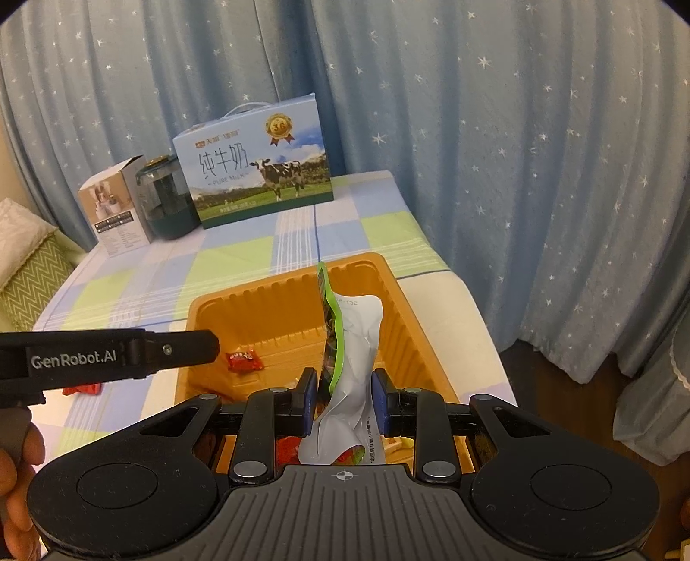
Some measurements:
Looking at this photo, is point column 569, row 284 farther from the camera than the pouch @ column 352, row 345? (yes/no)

Yes.

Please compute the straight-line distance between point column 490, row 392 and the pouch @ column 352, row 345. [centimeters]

20.1 centimeters.

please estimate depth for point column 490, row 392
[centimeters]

27.0 centimeters.

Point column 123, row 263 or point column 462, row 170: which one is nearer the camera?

Point column 123, row 263.

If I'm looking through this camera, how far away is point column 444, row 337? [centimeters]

32.7 centimeters.

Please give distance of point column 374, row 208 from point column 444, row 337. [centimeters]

31.2 centimeters.

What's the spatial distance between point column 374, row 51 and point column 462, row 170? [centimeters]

34.9 centimeters.

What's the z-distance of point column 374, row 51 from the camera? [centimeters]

55.0 centimeters.

